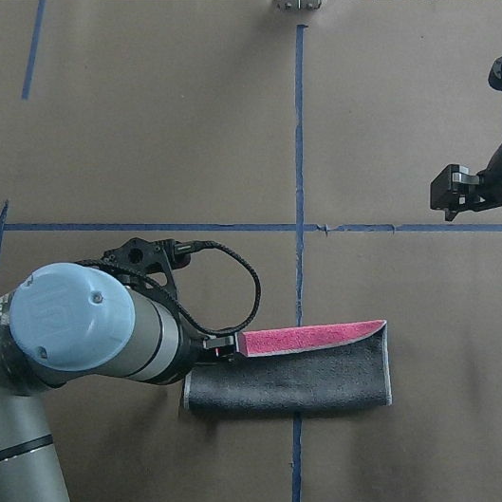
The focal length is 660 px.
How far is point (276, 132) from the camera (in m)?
0.949
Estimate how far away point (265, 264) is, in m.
0.879
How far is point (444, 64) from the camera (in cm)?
99.0
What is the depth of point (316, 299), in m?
0.862
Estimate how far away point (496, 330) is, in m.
0.850
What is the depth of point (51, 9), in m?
1.023
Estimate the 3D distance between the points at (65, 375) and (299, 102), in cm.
60.5
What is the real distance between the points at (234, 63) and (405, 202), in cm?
33.9
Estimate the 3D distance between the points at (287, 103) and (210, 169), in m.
0.155
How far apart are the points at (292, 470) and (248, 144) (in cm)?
45.6
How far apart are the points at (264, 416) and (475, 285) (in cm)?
32.1
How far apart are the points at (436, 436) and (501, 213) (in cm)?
32.1
